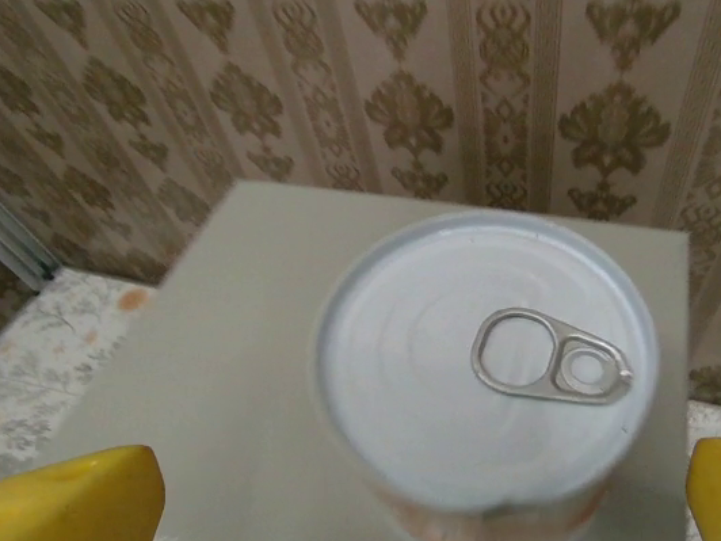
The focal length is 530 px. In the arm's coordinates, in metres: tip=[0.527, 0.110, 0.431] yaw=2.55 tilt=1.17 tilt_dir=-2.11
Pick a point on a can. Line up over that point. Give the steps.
Can: pixel (488, 442)
Where the gripper would land: (431, 485)
Error right in the picture: about 0.012 m
Error up in the picture: about 0.008 m
Picture right, in the arm's axes = (cos(yaw), sin(yaw)) = (cos(2.55), sin(2.55)) = (-0.830, 0.558)
Picture up, in the arm's axes = (-sin(yaw), cos(yaw)) = (-0.558, -0.830)
Move = error right * picture right + error up * picture up = 0.012 * (-0.830, 0.558) + 0.008 * (-0.558, -0.830) = (-0.014, 0.000) m
Goal = tip + move = (0.527, 0.110) + (-0.014, 0.000) = (0.513, 0.110) m
Distance to move = sqrt((-0.014)^2 + 0.000^2) = 0.014 m
Lined up before the move (within 0.02 m)? 0.014 < 0.02, so yes
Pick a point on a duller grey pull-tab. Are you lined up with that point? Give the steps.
Duller grey pull-tab: pixel (560, 384)
Where the gripper would land: (431, 485)
Error right in the picture: about 0.027 m
Error up in the picture: about 0.019 m
Picture right, in the arm's axes = (cos(yaw), sin(yaw)) = (cos(2.55), sin(2.55)) = (-0.830, 0.558)
Picture up, in the arm's axes = (-sin(yaw), cos(yaw)) = (-0.558, -0.830)
Move = error right * picture right + error up * picture up = 0.027 * (-0.830, 0.558) + 0.019 * (-0.558, -0.830) = (-0.033, -0.001) m
Goal = tip + move = (0.527, 0.110) + (-0.033, -0.001) = (0.494, 0.109) m
Distance to move = sqrt((-0.033)^2 + (-0.001)^2) = 0.033 m
Lined up (within 0.02 m)? 0.033 >= 0.02, so no
